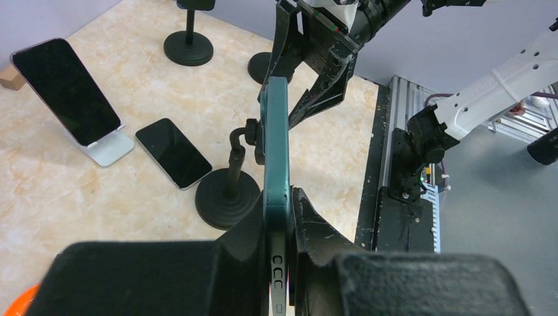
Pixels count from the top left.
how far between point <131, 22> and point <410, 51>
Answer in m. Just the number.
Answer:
0.717
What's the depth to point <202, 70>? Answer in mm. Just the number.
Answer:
656
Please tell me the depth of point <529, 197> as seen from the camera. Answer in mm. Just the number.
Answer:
679
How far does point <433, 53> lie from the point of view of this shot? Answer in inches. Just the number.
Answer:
29.2
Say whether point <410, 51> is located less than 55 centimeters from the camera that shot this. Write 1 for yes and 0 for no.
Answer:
0
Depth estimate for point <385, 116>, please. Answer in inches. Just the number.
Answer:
29.3
